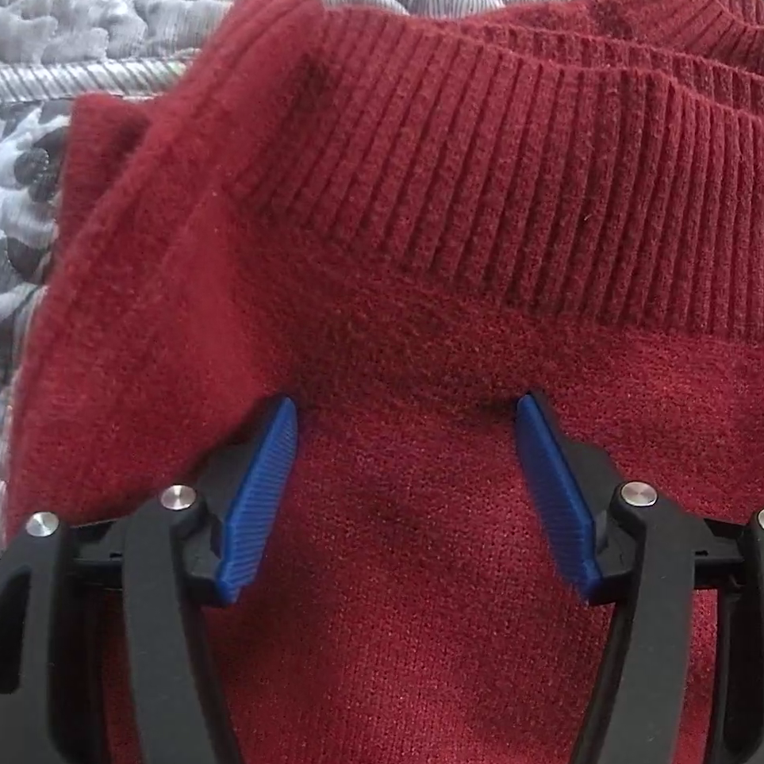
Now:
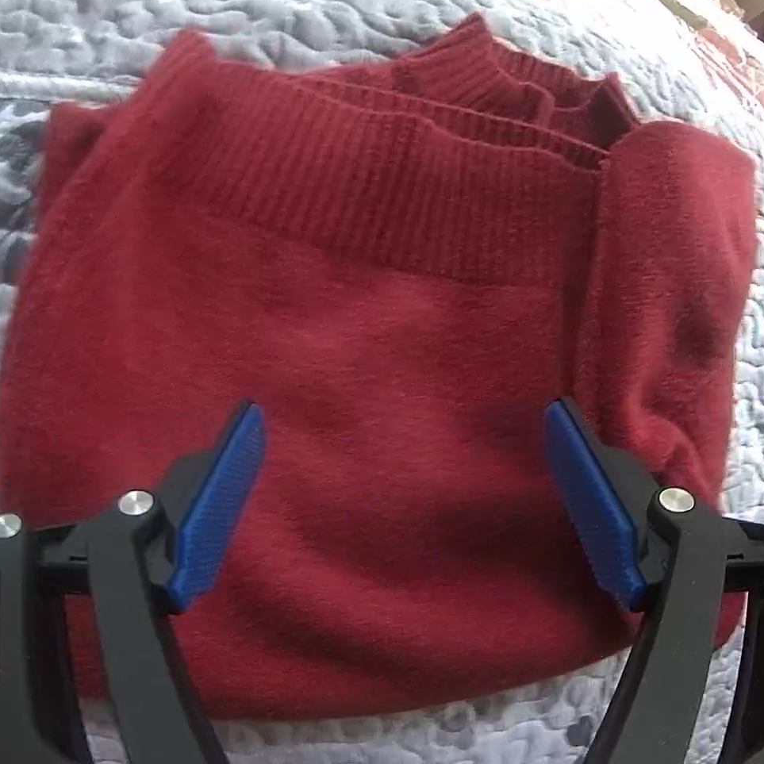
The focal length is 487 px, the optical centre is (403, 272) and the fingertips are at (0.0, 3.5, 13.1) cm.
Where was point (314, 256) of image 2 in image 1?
[509, 321]
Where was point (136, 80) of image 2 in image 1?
[200, 51]
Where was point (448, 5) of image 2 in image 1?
out of view
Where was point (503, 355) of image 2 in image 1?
out of view
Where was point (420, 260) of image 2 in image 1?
[669, 310]
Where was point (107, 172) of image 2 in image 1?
[155, 193]
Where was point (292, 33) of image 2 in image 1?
out of view
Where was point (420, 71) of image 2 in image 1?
[630, 8]
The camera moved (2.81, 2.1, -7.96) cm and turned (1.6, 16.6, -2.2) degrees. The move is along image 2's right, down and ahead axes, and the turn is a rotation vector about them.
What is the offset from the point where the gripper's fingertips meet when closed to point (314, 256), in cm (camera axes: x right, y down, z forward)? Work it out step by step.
Same point in image 1: (509, 321)
Lens distortion: small
Without the rotation = (509, 321) rotated by (-1.6, -16.6, 2.2) degrees = (364, 335)
Disparity in y = 335 - 256 = 79 px
Pixels from centre = 335 - 272 = 63 px
Depth = (focal length * move down - pixels from centre * move ahead) / disparity = (487 * 2.1 - 63 * (-7.96)) / 79 = (1022.7 - (-501.48)) / 79 = 1524.18 / 79 = 19.3 cm
Right of the camera = (x - centre x) * depth / focal length = (314 - 403) * 19.3 / 487 = -3.5 cm
Down from the camera = (y - centre y) * depth / focal length = (256 - 272) * 19.3 / 487 = -0.6 cm
From the fingertips = (right, down, depth) - fingertips = (-3.5, -0.6, 19.3) - (0.0, 3.5, 13.1) = (-3.5, -4.1, 6.2) cm
If I closed now, would that point be between the fingertips? no
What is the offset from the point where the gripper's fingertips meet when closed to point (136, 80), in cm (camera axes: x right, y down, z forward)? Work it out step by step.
Same point in image 1: (200, 51)
Lens distortion: too large to triangulate
Depth by eye ≈ 19.5 cm
Right of the camera ≈ -12.8 cm
Down from the camera ≈ -9.2 cm
From the fingertips = (right, down, depth) - fingertips = (-12.8, -9.2, 19.5) - (0.0, 3.5, 13.1) = (-12.8, -12.7, 6.4) cm
If I closed now, would that point be between the fingertips? no
